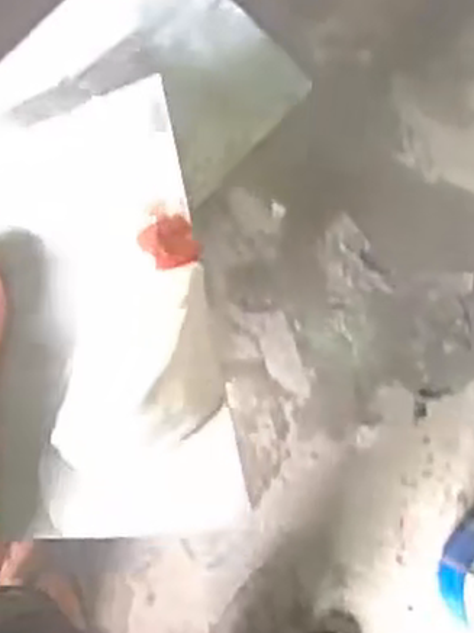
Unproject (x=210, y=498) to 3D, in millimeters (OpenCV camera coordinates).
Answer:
(-8, 59, 341)

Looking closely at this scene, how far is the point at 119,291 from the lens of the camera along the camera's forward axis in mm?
330

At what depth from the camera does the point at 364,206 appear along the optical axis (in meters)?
1.457

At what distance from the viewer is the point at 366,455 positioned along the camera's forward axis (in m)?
1.429

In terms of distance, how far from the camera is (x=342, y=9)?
4.775 ft

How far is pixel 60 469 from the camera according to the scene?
13.22 inches

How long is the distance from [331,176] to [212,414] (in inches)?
44.83

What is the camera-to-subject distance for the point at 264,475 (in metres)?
1.414

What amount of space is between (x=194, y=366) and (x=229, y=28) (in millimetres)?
126

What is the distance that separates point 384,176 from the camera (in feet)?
4.778

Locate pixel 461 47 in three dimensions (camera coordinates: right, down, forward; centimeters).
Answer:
(31.7, -37.9, 148.4)

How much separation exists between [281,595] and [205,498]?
1.094m

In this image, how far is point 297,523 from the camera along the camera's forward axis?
1.408 m

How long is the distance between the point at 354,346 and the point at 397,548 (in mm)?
282

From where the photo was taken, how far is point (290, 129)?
1.434 meters

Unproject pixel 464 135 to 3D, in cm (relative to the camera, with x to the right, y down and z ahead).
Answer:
(32.3, -25.6, 148.9)

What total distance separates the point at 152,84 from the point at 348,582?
1178mm

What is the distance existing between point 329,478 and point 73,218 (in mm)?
1131
